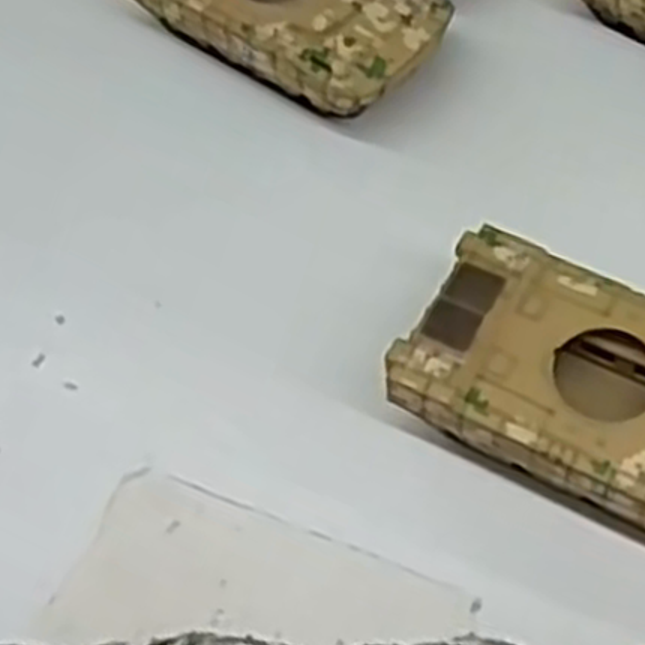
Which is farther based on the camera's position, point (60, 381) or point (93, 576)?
point (60, 381)

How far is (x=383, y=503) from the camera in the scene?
0.944ft

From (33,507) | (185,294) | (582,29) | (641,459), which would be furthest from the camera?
(582,29)

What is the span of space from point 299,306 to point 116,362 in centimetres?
4.9

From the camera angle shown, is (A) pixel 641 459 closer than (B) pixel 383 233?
Yes

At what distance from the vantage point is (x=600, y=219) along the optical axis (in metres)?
0.330

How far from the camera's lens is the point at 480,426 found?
270 mm

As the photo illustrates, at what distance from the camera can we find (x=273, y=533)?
0.286 m

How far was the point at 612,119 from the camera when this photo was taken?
1.140 ft

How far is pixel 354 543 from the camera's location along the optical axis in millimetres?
283

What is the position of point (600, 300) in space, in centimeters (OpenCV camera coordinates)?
(6.6, -0.5, 28.3)

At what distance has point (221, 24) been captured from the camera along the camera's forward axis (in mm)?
347

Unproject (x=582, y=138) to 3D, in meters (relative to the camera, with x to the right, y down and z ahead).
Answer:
(0.075, -0.053, 0.345)

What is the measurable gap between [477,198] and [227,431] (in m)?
0.097

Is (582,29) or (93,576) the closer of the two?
(93,576)

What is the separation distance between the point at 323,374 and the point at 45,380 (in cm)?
7.0

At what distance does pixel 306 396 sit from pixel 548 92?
121mm

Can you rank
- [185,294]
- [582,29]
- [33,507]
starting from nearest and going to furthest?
1. [33,507]
2. [185,294]
3. [582,29]

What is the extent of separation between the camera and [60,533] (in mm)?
288

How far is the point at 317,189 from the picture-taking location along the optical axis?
0.341m

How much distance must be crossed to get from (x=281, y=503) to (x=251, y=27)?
0.137 m

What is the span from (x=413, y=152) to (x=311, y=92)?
0.034 m

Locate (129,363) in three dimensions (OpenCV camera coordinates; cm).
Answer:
(-4.9, 1.0, 31.4)
